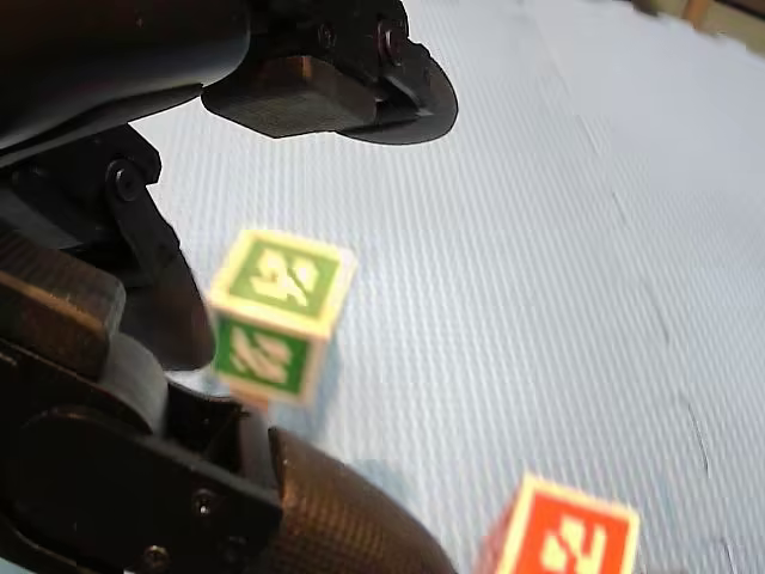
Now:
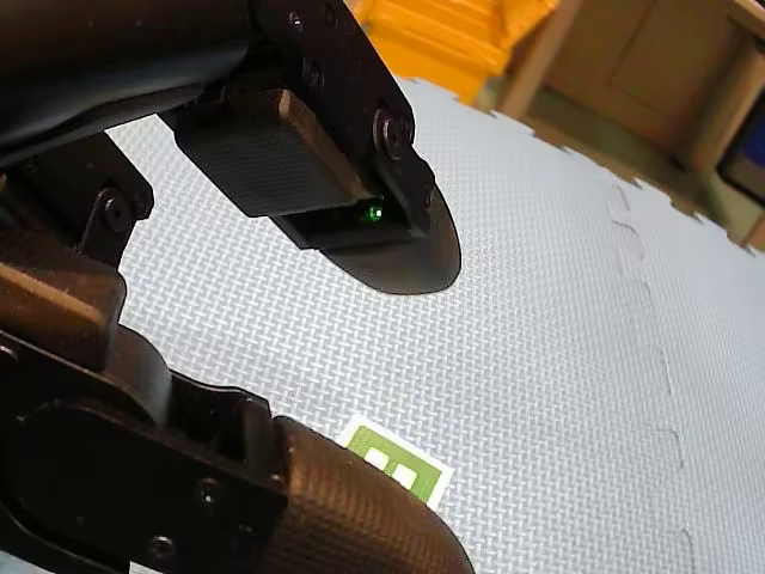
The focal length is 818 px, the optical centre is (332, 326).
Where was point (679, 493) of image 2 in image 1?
[625, 247]
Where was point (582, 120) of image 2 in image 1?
out of view
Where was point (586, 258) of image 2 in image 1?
[480, 51]
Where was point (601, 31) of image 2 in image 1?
out of view
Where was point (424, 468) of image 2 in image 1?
[327, 263]
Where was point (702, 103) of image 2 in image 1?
out of view
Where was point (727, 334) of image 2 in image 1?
[646, 93]
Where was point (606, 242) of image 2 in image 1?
[499, 32]
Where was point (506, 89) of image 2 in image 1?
out of view
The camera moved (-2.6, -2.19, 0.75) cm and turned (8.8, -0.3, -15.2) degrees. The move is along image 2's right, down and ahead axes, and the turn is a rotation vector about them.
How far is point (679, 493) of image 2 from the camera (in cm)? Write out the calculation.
Same point in image 1: (625, 247)
Lens distortion: too large to triangulate
Depth ≈ 30.4 cm
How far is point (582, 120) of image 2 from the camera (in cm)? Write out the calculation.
Same point in image 1: out of view, so can't triangulate
Depth ≈ 244.9 cm
